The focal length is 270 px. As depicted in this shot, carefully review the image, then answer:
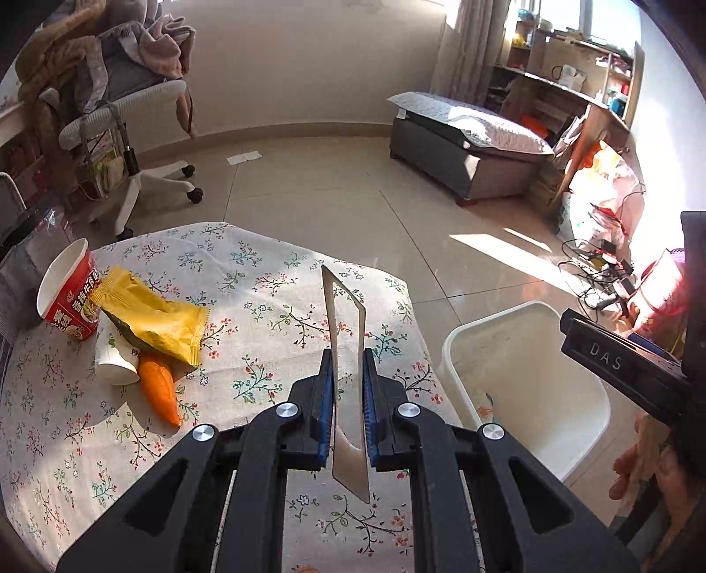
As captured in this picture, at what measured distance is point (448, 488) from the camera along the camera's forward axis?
4.6cm

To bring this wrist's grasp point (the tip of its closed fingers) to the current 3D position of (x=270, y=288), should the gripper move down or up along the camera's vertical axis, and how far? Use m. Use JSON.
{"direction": "up", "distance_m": 0.039}

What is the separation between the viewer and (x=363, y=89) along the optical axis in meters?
1.299

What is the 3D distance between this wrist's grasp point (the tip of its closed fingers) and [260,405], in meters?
0.124

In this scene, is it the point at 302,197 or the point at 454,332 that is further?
the point at 302,197

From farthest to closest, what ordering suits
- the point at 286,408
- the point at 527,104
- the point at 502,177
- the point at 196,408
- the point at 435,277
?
1. the point at 527,104
2. the point at 502,177
3. the point at 435,277
4. the point at 196,408
5. the point at 286,408

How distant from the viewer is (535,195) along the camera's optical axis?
1.080 metres

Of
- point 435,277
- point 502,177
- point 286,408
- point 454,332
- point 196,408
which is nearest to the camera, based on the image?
point 286,408

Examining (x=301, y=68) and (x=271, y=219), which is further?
(x=301, y=68)

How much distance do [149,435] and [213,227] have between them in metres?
0.309

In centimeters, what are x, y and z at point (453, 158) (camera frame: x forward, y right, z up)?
(91.9, 41.5, 52.8)

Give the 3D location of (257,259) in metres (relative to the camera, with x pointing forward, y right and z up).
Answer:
(0.357, -0.123, 0.044)

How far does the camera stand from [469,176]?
893 millimetres

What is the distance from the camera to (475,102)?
1.205 meters

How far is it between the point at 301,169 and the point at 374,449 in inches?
47.54

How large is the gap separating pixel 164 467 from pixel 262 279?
297 millimetres

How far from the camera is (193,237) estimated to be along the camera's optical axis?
1.164 feet

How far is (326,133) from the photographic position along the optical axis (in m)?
1.465

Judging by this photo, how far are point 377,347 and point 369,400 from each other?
0.166m

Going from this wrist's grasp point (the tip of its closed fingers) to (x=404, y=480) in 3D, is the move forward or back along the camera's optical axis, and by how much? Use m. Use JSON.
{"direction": "forward", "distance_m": 0.041}

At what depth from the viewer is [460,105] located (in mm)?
899

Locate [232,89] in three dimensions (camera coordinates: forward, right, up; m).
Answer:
(1.115, -0.652, 1.148)

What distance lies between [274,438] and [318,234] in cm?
76.4

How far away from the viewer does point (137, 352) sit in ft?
0.648

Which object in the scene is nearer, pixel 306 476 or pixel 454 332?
pixel 306 476

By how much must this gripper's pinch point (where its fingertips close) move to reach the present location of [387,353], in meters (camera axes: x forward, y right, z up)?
(0.115, 0.037, -0.022)

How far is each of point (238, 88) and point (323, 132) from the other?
0.601 metres
